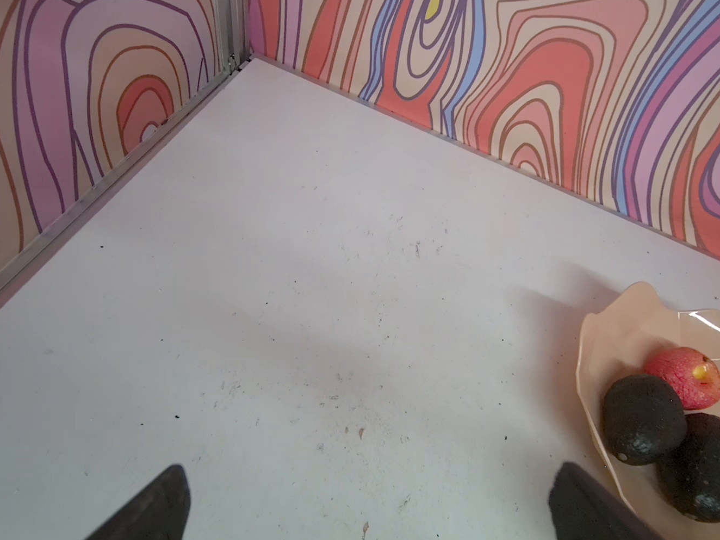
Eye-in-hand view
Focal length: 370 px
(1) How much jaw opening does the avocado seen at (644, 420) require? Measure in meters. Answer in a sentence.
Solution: The avocado seen at (644, 420) is roughly 0.072 meters across.
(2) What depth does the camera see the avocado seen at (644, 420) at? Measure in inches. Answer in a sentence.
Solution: From the lens, the avocado seen at (644, 420) is about 12.5 inches away.
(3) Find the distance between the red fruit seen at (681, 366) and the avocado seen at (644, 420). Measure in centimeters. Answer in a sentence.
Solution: Measured point to point, the red fruit seen at (681, 366) and the avocado seen at (644, 420) are 8.5 centimeters apart.
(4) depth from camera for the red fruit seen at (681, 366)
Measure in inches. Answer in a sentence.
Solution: Looking through the camera, the red fruit seen at (681, 366) is about 14.1 inches away.
